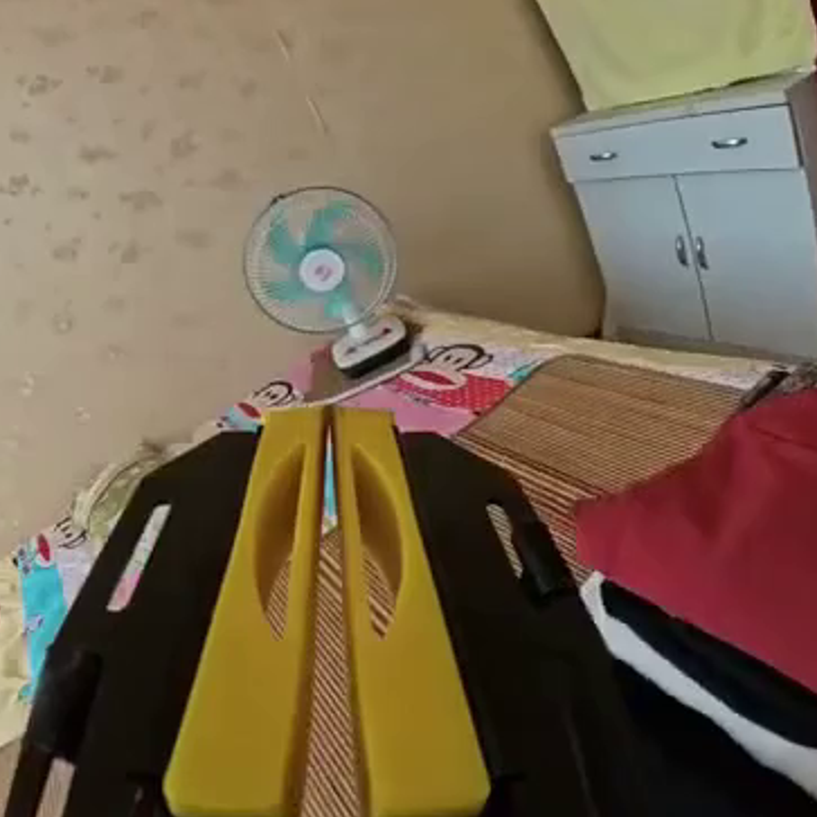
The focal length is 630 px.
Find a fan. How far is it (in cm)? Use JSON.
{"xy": [320, 262], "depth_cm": 125.5}
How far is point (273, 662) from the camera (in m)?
0.072
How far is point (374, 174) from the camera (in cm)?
156.5
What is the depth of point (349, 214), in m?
1.222
